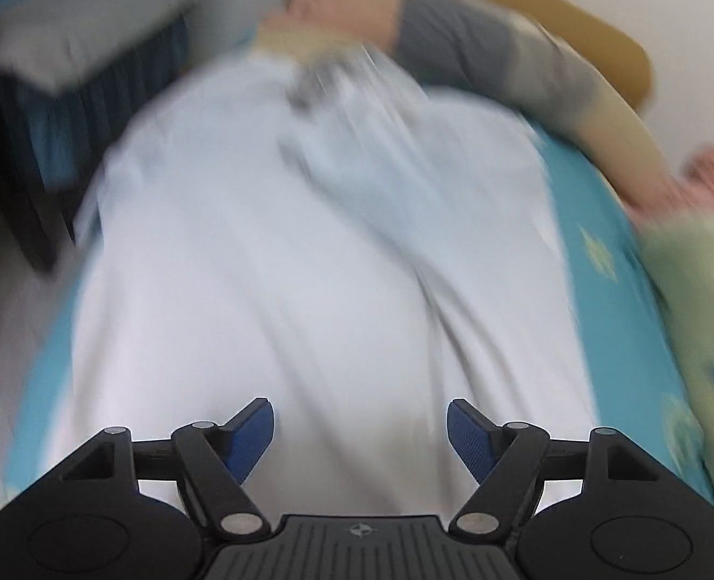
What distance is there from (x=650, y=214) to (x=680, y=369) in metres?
0.284

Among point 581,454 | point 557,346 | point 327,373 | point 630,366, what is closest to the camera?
point 581,454

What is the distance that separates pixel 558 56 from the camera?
0.451 m

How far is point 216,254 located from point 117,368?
9.3 cm

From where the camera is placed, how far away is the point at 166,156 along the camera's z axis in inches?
11.19

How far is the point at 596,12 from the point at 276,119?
86.2cm

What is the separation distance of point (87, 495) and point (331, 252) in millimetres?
206

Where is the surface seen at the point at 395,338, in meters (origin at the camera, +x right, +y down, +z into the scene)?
(0.022, 0.028, 0.227)

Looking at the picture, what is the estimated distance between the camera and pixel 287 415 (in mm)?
198

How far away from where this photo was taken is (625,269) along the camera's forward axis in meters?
0.381

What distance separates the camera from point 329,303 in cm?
23.5

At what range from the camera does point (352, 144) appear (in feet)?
1.003

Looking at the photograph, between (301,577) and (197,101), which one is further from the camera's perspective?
(197,101)

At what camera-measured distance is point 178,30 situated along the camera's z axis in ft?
2.069

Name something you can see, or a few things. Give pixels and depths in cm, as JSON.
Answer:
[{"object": "white garment", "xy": [304, 285], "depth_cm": 24.1}, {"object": "turquoise sheet", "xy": [595, 236], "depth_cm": 39.2}]

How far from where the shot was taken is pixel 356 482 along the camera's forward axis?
0.182 meters

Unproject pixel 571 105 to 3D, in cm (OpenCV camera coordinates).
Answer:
(30.0, -26.5, 46.6)

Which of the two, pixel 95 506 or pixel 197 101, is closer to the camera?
pixel 95 506
